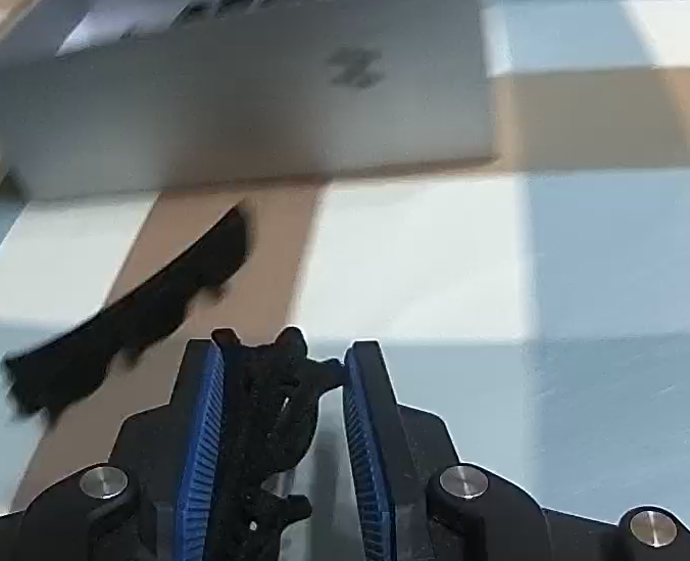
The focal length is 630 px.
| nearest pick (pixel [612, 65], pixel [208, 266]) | Pixel [208, 266]. |
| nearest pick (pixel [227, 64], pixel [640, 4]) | Pixel [227, 64]. |
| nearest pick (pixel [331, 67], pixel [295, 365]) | Pixel [295, 365]. |
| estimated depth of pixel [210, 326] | 17.6 centimeters. |
